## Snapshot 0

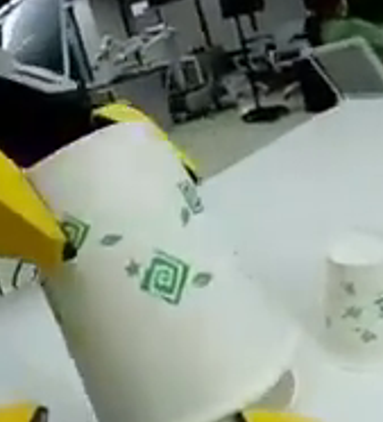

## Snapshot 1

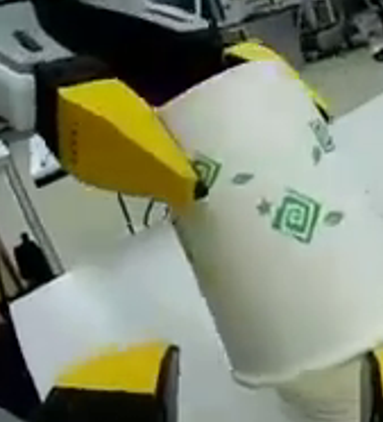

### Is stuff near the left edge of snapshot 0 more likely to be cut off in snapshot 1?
No

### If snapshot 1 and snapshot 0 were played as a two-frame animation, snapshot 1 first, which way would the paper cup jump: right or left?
Left

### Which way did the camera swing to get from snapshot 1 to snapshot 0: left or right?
Right

